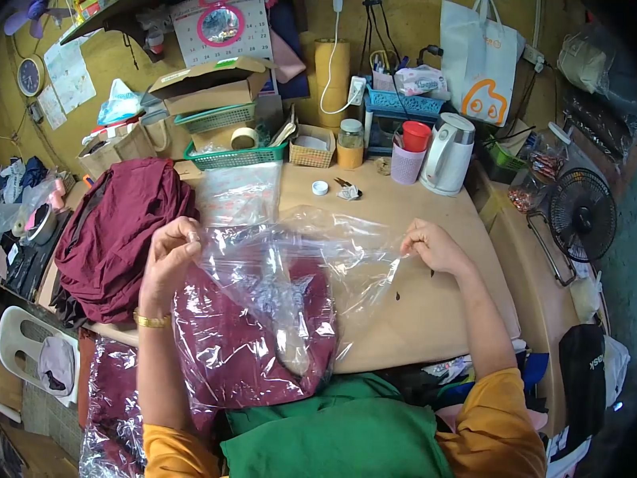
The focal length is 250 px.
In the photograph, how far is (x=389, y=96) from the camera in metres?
0.590

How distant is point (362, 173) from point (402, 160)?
132 mm

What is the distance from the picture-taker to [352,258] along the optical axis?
434 mm

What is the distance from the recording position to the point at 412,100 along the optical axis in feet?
1.905

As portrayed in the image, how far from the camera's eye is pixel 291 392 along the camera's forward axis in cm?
34.4

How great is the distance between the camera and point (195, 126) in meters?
0.588

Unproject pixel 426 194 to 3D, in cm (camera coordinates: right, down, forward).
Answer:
(30.8, -12.7, 64.1)

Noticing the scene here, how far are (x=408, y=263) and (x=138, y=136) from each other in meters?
0.836

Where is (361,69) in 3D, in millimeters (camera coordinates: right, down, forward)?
(135, -489, 578)

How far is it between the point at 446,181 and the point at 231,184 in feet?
1.997

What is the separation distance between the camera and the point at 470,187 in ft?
2.702

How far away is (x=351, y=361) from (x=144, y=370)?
1.136 ft

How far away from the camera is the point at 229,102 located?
53.3 cm

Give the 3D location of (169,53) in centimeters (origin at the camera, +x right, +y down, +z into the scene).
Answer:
(-47.5, -62.3, 52.0)

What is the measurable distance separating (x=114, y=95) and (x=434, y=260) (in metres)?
1.119

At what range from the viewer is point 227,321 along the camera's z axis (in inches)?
16.24

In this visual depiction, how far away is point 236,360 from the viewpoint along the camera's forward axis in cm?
37.7
